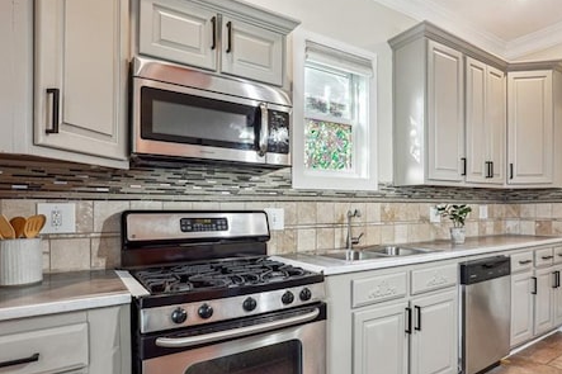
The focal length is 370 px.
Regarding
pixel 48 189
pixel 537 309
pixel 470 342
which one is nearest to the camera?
pixel 48 189

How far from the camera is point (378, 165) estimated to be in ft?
9.27

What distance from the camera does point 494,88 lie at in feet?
10.4

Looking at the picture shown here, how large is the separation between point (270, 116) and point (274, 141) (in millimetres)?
134

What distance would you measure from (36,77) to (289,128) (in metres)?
1.13

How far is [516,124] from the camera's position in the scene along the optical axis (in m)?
3.26

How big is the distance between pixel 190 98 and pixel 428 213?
7.37 feet

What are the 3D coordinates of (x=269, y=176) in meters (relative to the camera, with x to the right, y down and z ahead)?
(-0.06, -0.05, 2.33)

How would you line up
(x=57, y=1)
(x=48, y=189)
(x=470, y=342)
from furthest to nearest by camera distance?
(x=470, y=342)
(x=48, y=189)
(x=57, y=1)

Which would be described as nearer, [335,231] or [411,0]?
[335,231]

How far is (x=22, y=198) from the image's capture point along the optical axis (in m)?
1.74

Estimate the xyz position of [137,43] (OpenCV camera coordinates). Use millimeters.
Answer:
(-614, -618, 1770)

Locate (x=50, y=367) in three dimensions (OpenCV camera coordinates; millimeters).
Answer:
(-704, 560, 1180)

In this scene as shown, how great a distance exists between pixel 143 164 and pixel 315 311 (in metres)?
1.12

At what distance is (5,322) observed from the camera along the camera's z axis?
1.14 metres

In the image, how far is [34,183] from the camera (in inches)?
69.2

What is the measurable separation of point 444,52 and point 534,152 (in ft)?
4.46

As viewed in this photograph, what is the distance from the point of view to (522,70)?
3.30 m

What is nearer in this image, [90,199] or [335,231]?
[90,199]

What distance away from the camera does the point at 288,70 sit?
7.99 feet

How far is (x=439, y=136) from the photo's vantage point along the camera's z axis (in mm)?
2800

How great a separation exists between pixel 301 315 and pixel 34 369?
926 millimetres

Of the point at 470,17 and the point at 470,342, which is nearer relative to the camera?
the point at 470,342
